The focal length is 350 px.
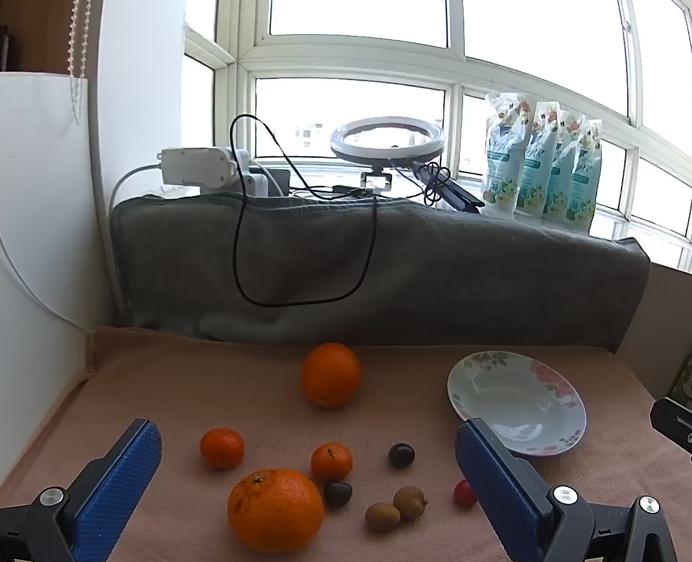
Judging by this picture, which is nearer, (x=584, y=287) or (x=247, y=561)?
(x=247, y=561)

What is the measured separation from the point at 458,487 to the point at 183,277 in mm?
393

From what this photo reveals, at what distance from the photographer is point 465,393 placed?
371 mm

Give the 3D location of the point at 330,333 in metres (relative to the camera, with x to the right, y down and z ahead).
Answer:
(-0.018, 0.064, 0.422)

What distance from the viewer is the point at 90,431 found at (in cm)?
27.0

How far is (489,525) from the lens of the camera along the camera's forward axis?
0.738 ft

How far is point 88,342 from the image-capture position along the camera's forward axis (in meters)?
0.356

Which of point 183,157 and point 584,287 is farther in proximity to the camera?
point 584,287

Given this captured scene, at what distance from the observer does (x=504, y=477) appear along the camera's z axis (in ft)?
0.239

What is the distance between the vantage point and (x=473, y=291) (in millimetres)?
425

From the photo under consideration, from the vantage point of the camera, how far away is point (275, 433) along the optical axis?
0.318 m

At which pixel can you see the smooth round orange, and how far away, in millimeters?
[331, 374], 345 millimeters

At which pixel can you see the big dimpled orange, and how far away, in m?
(274, 511), 0.191 m

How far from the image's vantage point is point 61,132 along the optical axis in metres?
0.275

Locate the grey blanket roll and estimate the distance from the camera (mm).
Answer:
(429, 283), 410 mm

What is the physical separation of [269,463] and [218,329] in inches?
8.18

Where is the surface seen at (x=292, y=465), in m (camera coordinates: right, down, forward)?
(-0.047, 0.168, 0.284)

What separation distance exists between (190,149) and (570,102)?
4.472 feet

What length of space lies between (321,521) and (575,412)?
315 mm

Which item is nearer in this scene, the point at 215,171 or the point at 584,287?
the point at 215,171
